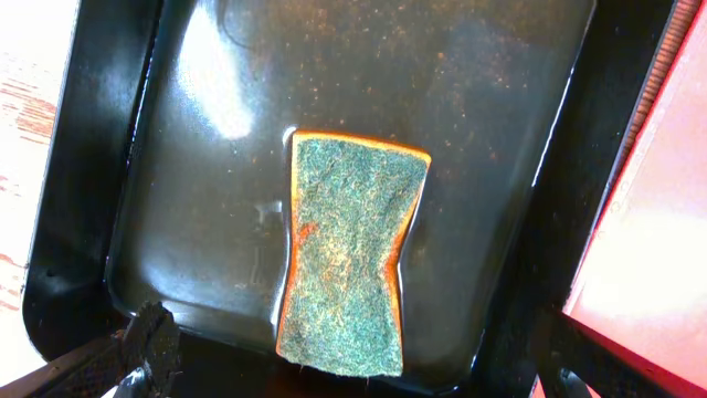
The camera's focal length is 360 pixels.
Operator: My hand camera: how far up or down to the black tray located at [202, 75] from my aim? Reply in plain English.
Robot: That's 2.0 inches up, gripper frame.
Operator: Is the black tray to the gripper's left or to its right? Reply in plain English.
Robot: My answer: left.
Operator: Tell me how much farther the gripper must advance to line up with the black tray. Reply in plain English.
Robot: 3.8 inches or so.
